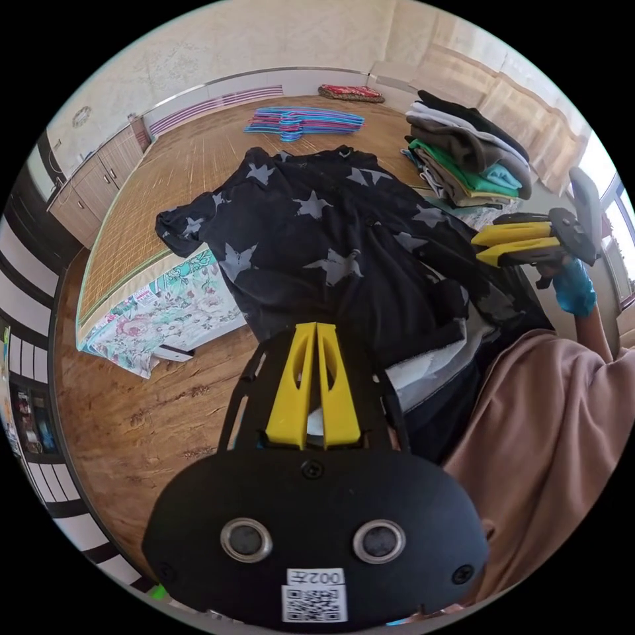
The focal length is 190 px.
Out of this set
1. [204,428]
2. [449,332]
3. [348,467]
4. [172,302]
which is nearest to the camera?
[348,467]

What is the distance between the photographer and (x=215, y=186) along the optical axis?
0.540 metres

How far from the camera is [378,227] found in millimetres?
435

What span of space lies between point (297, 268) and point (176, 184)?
33.53 inches

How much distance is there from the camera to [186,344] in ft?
2.469

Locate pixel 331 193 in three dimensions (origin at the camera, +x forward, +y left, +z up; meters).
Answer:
(0.470, -0.034, 0.383)

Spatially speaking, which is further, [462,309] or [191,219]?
[191,219]

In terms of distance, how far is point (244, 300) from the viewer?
16.77 inches

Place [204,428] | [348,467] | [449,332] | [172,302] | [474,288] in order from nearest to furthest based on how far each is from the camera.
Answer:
[348,467] → [449,332] → [474,288] → [172,302] → [204,428]

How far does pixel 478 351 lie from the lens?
0.246m

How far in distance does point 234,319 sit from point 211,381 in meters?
0.613

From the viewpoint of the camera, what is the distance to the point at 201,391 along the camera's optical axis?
1079 mm

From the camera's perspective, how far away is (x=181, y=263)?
0.429 metres

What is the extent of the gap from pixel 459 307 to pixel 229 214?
1.934 ft

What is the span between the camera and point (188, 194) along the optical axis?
52.8 centimetres

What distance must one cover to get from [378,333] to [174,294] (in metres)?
0.609

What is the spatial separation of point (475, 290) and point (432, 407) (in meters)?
0.268

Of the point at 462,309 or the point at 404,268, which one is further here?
the point at 404,268

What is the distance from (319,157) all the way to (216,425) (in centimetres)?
151.5

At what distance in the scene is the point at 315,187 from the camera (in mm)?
476

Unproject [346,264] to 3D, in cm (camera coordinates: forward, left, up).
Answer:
(35.8, -5.4, 11.9)

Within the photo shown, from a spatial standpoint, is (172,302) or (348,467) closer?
(348,467)

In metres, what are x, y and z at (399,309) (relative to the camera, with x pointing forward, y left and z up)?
(0.292, -0.132, 0.025)
